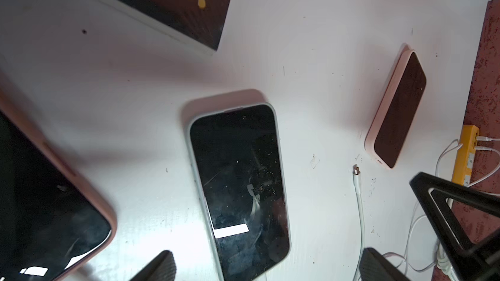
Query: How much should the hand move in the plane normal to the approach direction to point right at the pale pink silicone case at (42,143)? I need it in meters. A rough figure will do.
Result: left 0.11 meters, up 0.04 meters
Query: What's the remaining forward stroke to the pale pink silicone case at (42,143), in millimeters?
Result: ~28 millimeters
